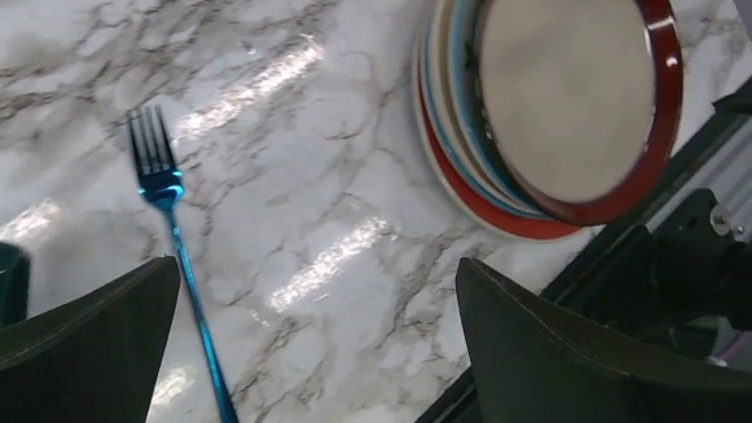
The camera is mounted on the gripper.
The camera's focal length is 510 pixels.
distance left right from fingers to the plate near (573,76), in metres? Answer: right: 0.17
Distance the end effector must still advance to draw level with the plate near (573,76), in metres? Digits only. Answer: 0.22
